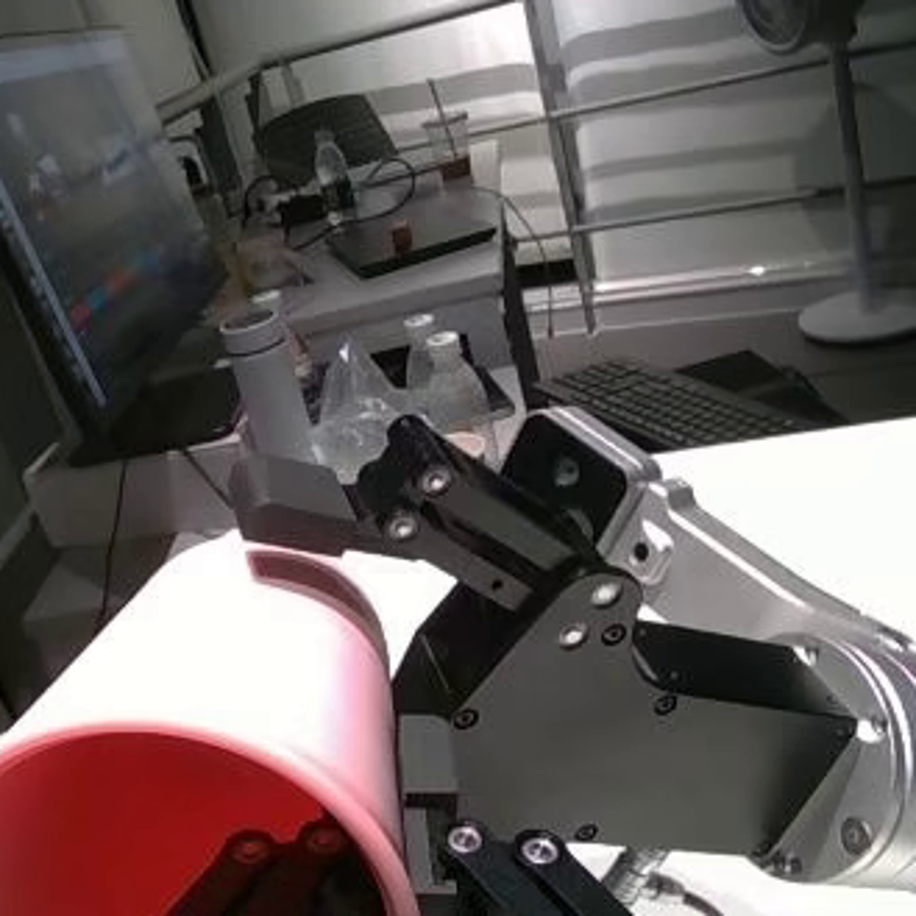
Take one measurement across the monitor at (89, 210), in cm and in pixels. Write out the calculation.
Actual size ≈ 36.3 cm
Edges: (7, 37), (160, 359)
Size in pixels = √((160 − 7)² + (359 − 37)²) = 357 px
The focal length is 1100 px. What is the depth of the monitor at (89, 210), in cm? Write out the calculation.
Depth = focal length × actual size / size in pixels = 1100 × 36.3 / 357 = 111.8 cm
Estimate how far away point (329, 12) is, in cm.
298.2
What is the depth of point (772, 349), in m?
2.741
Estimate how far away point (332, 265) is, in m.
1.719
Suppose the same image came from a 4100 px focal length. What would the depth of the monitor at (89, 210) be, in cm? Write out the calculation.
Depth = focal length × actual size / size in pixels = 4100 × 36.3 / 357 = 416.9 cm
